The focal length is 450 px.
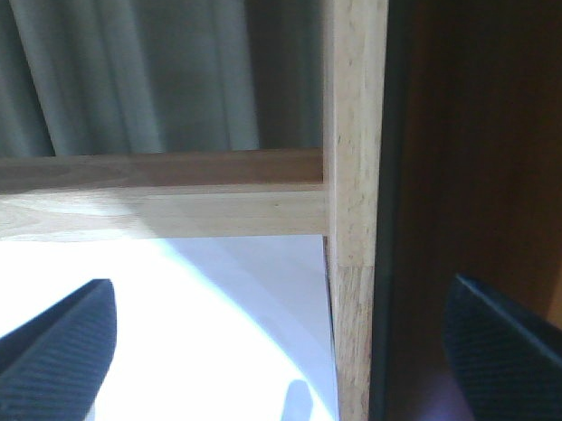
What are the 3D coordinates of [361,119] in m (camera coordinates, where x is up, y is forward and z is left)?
(0.030, 0.148, -0.027)

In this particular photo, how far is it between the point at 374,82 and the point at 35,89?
1.969 ft

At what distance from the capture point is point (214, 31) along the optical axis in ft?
1.916

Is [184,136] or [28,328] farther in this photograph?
[184,136]

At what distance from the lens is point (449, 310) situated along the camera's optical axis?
4.44 inches

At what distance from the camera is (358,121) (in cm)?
14.8

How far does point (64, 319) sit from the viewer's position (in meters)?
0.091

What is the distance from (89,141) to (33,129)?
0.072m

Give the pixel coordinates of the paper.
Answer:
(165, 338)

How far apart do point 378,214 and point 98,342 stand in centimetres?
11.2

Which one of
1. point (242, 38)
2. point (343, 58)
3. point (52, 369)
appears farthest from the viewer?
point (242, 38)

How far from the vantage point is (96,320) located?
9.7 cm

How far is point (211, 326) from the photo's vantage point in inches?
11.61

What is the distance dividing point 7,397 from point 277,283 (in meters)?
0.247

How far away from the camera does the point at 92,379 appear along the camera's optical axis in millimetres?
96

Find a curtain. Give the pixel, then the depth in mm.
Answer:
(156, 77), 611 mm

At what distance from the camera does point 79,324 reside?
91mm

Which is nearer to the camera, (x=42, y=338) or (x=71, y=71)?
(x=42, y=338)

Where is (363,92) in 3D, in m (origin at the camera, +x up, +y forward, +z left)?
(0.038, 0.142, -0.026)
